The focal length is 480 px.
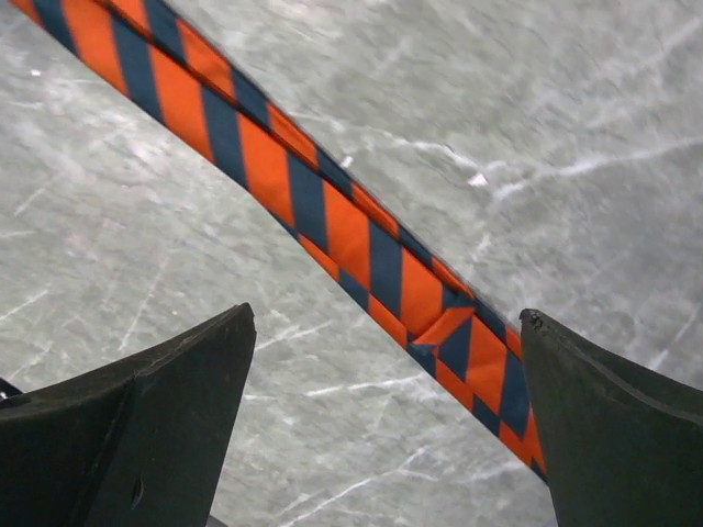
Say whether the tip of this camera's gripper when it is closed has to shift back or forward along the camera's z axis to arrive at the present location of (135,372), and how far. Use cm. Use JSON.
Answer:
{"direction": "back", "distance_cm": 5.1}

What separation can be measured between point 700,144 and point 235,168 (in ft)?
0.842

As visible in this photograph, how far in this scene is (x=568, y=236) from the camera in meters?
0.260

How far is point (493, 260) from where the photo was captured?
273 mm

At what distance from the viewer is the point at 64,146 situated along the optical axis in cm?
30.2

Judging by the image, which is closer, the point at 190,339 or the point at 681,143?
the point at 190,339

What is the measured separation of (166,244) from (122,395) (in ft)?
0.778

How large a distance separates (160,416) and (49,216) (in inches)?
10.77

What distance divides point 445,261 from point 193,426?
193 millimetres

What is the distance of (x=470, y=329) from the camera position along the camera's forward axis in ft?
0.922

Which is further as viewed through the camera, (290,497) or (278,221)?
(290,497)

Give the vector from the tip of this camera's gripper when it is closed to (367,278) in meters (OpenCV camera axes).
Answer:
(0.000, -0.009, 0.140)

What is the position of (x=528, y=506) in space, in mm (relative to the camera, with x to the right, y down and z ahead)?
(124, 170, 321)

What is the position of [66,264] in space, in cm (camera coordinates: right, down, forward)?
(-18.3, 0.0, 32.8)

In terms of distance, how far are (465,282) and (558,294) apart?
56 millimetres

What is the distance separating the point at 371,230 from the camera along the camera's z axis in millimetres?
279

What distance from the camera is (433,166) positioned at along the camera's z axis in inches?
10.37

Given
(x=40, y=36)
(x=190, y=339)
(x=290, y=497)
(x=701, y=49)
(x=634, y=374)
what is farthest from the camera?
(x=290, y=497)

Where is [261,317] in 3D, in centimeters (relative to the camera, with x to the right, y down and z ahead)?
(-5.6, 3.5, 31.3)

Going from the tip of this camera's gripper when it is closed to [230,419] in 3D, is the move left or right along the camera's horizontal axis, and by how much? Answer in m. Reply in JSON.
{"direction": "left", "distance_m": 0.044}

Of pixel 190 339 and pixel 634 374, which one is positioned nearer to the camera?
pixel 634 374

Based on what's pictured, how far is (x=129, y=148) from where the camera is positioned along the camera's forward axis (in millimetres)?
295

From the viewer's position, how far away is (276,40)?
0.259 meters

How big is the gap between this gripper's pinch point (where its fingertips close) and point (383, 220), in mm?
136

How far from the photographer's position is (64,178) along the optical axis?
309 mm

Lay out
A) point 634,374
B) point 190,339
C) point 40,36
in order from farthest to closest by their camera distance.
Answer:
point 40,36
point 190,339
point 634,374

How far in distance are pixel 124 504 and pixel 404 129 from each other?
0.220 metres
